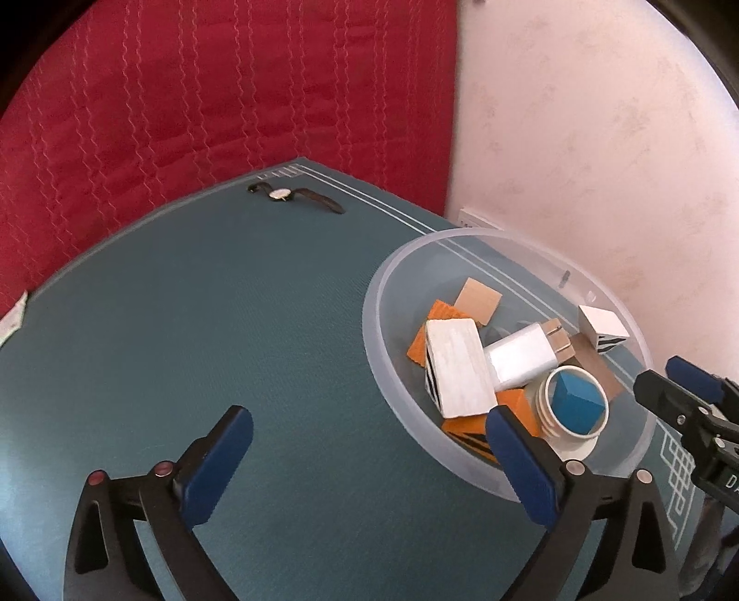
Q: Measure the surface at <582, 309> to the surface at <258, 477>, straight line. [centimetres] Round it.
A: around 23 cm
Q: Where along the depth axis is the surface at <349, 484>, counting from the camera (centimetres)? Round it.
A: around 12 cm
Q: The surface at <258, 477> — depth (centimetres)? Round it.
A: around 12 cm
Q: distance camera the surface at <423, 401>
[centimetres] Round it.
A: around 16 cm
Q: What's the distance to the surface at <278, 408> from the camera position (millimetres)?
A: around 152 mm
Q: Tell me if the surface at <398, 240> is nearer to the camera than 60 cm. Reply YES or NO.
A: YES
